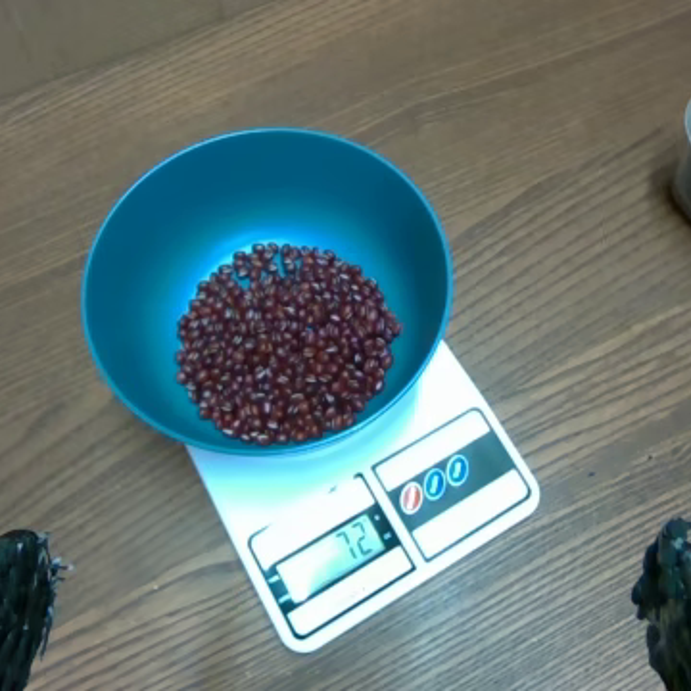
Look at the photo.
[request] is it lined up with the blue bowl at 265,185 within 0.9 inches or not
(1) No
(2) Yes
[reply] (1)
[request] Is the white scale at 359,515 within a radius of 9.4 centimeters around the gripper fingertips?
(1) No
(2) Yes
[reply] (1)
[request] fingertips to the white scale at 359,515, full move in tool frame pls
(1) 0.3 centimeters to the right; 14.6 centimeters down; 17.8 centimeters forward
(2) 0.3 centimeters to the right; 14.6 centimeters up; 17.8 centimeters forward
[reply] (1)
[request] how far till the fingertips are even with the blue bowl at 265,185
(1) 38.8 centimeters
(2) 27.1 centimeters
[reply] (2)
